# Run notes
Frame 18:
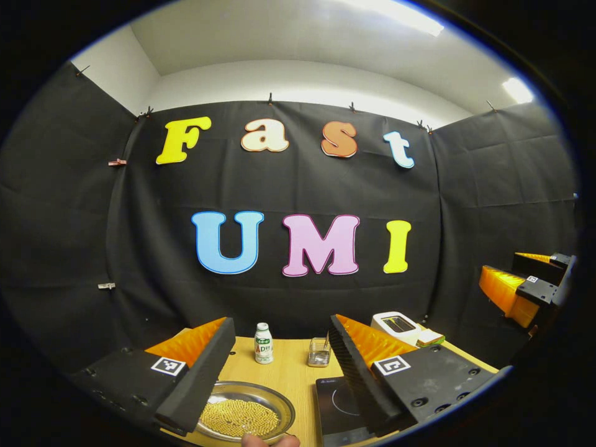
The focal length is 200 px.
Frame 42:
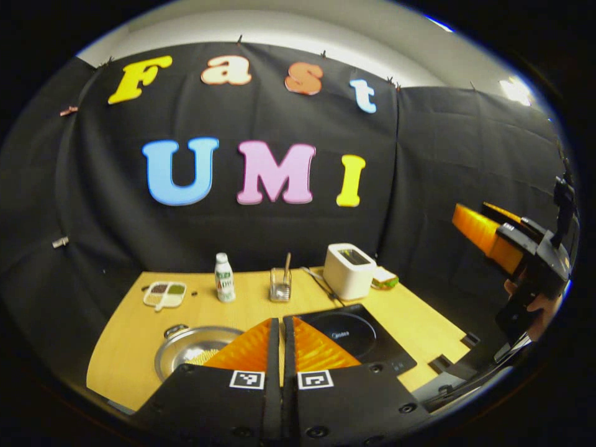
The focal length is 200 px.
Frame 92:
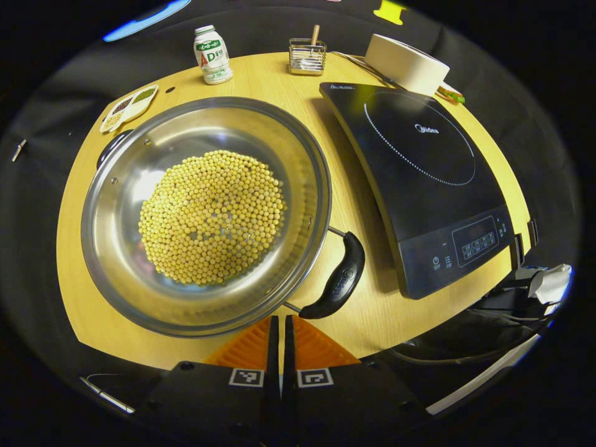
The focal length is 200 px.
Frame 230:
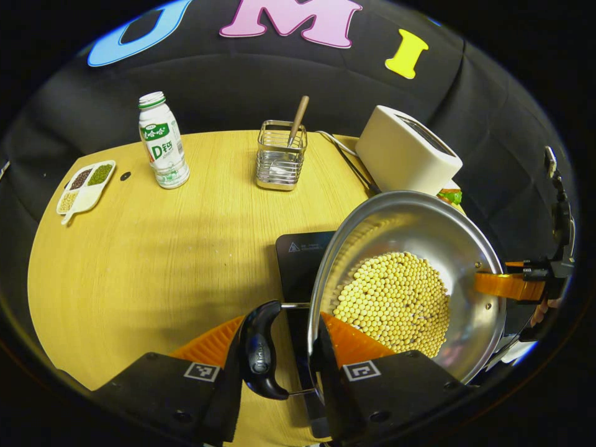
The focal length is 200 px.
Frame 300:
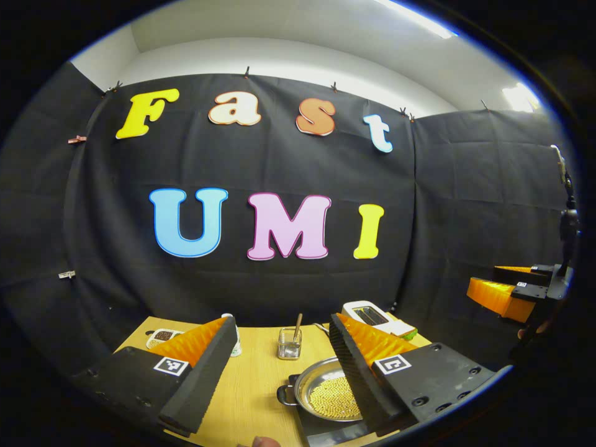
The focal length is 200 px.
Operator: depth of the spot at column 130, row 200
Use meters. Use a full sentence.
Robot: The spot at column 130, row 200 is at a depth of 0.589 m.
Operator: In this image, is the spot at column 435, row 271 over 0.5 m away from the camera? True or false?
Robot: true
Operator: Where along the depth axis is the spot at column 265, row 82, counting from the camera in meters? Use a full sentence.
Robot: In camera coordinates, the spot at column 265, row 82 has a depth of 0.732 m.
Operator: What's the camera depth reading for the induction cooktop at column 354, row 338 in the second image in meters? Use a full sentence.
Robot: Measured from the camera, the induction cooktop at column 354, row 338 in the second image is 0.410 m away.
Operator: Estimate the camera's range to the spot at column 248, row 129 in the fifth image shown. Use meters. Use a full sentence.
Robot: The distance between the camera and the spot at column 248, row 129 in the fifth image shown comes out to 0.726 m.
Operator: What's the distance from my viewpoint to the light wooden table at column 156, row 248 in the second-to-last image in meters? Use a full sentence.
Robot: The range from the camera to the light wooden table at column 156, row 248 in the second-to-last image is 0.231 m.
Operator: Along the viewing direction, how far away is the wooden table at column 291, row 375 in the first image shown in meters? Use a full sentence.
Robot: The image puts the wooden table at column 291, row 375 in the first image shown at a depth of 0.457 m.
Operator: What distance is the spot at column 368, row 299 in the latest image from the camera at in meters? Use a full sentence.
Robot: From where the picture was taken, the spot at column 368, row 299 in the latest image is about 0.941 m away.
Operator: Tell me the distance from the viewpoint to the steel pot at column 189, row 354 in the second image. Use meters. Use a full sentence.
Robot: The image puts the steel pot at column 189, row 354 in the second image at a depth of 0.314 m.
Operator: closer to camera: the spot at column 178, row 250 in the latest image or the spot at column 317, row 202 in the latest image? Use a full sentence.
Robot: Between the spot at column 178, row 250 in the latest image and the spot at column 317, row 202 in the latest image, the lens is nearest to the spot at column 178, row 250 in the latest image.
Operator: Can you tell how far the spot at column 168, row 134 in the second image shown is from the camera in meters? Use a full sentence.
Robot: From the look of it, the spot at column 168, row 134 in the second image shown is 0.597 m from the camera.
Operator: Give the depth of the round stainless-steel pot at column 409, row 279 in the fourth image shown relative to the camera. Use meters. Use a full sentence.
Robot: The round stainless-steel pot at column 409, row 279 in the fourth image shown has a depth from the camera of 0.206 m.
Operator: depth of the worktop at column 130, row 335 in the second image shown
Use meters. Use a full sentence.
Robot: The worktop at column 130, row 335 in the second image shown is at a depth of 0.331 m.
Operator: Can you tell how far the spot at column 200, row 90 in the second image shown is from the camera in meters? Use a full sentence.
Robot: The spot at column 200, row 90 in the second image shown appears at a camera distance of 0.583 m.
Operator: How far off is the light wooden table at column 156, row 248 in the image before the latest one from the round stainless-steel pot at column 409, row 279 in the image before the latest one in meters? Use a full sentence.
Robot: A straight line from the round stainless-steel pot at column 409, row 279 in the image before the latest one to the light wooden table at column 156, row 248 in the image before the latest one would be 0.342 m long.
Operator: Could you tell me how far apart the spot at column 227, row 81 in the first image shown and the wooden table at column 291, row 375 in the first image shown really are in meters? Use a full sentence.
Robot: The Euclidean distance from the spot at column 227, row 81 in the first image shown to the wooden table at column 291, row 375 in the first image shown measures 1.692 m.
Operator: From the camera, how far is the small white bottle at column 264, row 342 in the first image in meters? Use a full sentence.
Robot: In camera coordinates, the small white bottle at column 264, row 342 in the first image has a depth of 0.529 m.
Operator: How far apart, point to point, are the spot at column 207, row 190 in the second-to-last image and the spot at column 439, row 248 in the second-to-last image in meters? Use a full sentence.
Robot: The distance of the spot at column 207, row 190 in the second-to-last image from the spot at column 439, row 248 in the second-to-last image is about 0.375 m.
